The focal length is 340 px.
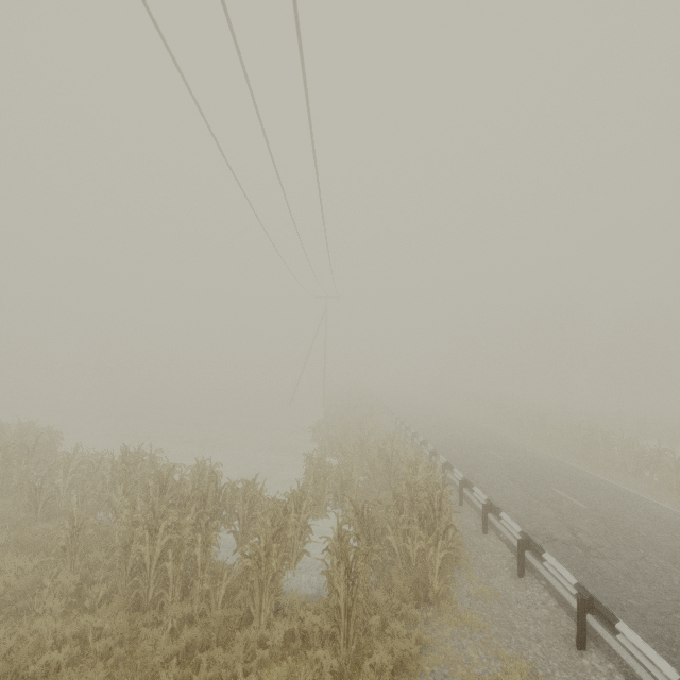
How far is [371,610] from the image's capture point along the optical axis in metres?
6.50

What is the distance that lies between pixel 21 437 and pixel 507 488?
1934cm

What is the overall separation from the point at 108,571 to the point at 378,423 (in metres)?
15.9

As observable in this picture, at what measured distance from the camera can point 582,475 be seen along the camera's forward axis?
15680mm

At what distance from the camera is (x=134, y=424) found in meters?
26.0

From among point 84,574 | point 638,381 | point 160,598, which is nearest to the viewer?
point 160,598

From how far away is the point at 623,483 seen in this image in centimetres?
1543

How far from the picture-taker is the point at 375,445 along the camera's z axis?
47.7 feet

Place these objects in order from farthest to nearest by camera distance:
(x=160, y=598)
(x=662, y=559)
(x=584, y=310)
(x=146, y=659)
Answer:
(x=584, y=310)
(x=662, y=559)
(x=160, y=598)
(x=146, y=659)

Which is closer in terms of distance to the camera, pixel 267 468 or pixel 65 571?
pixel 65 571

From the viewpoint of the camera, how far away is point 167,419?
28.6m

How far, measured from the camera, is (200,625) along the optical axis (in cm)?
570

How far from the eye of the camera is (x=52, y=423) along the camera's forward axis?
24.5 meters

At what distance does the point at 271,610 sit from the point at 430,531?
3.82 metres

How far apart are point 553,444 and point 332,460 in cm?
1501

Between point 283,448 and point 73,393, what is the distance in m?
34.0

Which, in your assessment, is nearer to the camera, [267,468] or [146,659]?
[146,659]

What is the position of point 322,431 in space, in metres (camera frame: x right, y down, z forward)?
(-1.13, 5.95, 22.00)

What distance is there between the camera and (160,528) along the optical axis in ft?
22.2

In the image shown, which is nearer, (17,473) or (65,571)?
(65,571)

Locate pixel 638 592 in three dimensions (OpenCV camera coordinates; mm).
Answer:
(6430, 5445, 7336)
